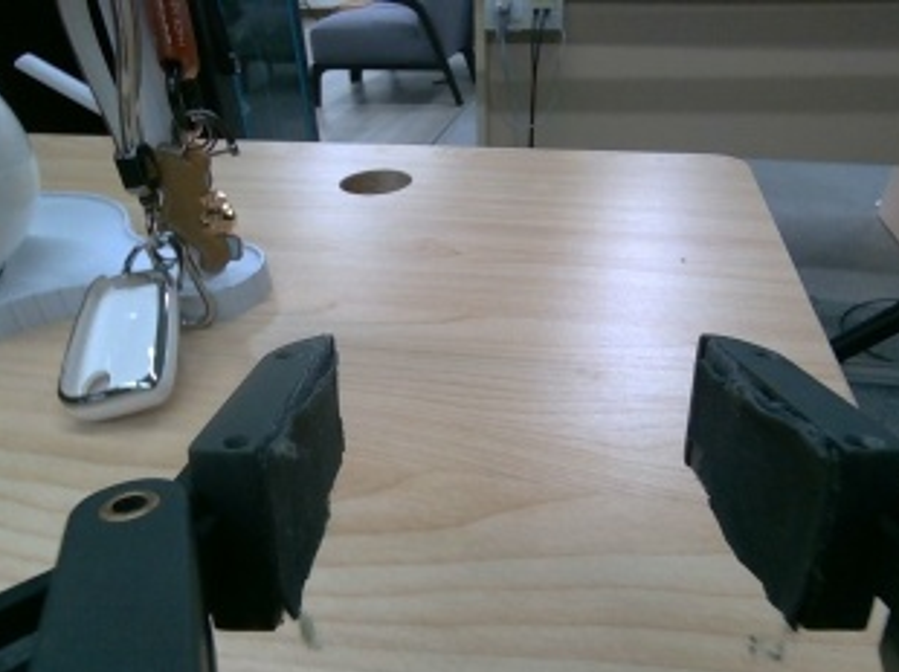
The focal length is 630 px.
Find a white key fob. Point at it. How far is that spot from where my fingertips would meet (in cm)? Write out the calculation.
Where the fingertips would meet: at (515, 383), depth ≈ 11.2 cm
White key fob: at (120, 366), depth ≈ 22.9 cm
Ahead = object depth - fingertip depth = 22.9 - 11.2 = 11.7 cm
Right of the fingertips ≈ -13.5 cm
Down from the fingertips ≈ 0.1 cm
Distance = √(ahead² + right² + down²) = √(11.7² + (-13.5)² + 0.1²) = 17.9 cm
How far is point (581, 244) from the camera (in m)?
0.34
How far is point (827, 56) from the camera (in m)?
1.34
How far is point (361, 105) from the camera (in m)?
3.34
